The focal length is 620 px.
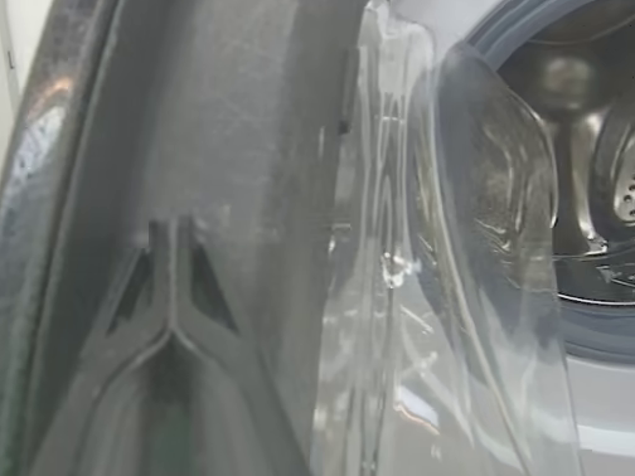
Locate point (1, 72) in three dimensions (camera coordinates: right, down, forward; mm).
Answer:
(-671, -355, 1200)

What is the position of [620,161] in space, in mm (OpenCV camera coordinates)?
(397, -104, 909)

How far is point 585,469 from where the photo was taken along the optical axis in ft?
2.04

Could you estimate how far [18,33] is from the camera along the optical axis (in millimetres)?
1181

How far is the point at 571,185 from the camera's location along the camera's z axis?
0.93 metres

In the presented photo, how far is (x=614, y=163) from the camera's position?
0.91 metres

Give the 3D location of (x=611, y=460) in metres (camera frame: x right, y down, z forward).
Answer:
(0.257, 0.198, 0.620)

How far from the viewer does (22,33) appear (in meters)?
1.18

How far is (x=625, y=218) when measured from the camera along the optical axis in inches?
36.90

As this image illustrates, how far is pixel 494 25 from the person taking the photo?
0.50 metres

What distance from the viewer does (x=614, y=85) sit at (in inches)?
34.29

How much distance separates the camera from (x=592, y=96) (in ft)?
2.89
